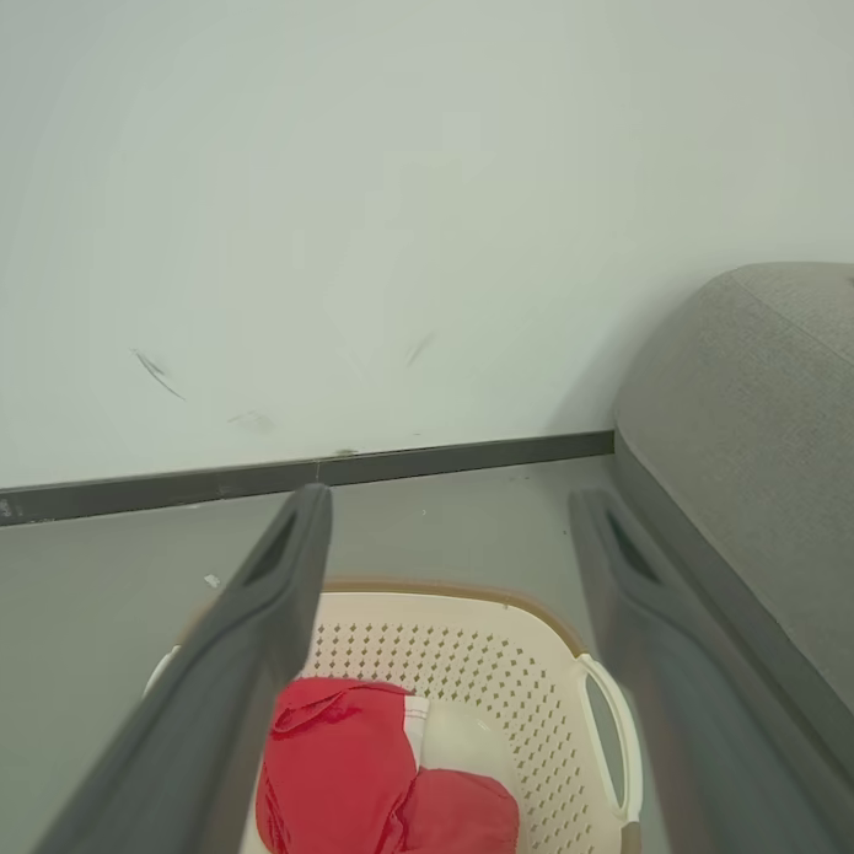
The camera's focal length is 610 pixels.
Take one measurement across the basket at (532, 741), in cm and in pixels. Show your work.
True span ~ 23.8 cm
Edge pixels: (357, 580), (639, 840)
Apparent span = sqrt((639 - 357)**2 + (840 - 580)**2) = 384 px
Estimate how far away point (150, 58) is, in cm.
38.8
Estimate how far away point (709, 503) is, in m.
0.613
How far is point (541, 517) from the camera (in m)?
0.748
